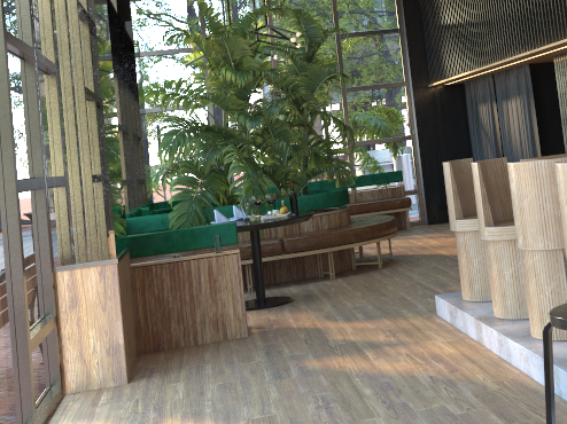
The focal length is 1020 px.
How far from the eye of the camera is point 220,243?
7.88 metres

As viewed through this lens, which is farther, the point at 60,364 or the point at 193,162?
the point at 193,162

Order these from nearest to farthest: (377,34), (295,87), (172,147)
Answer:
(172,147) < (295,87) < (377,34)

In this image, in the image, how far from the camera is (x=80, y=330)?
268 inches

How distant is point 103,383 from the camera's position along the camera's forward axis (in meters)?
6.83

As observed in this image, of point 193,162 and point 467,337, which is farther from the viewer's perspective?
point 193,162

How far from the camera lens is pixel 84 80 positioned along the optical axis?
22.1 ft

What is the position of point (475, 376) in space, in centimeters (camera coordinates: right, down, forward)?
(104, 89, 563)

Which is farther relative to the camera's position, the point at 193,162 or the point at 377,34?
the point at 377,34

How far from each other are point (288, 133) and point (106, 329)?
484 cm

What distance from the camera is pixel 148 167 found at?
1140 centimetres

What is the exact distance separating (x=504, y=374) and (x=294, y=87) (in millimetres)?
6422

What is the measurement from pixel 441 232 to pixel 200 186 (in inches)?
166

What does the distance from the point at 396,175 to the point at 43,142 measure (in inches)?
350

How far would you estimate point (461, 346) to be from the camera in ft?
21.1

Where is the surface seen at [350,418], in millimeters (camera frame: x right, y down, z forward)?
(340, 995, 5192)

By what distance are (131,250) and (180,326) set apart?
66 cm

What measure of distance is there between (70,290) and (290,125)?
15.9 feet

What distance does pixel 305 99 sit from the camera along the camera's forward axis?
36.2 ft

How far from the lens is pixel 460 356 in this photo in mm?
6153

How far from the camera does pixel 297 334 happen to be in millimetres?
7712

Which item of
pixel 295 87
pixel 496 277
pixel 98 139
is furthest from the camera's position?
pixel 295 87

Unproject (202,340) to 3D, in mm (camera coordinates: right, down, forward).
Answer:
(-566, 919, 7875)
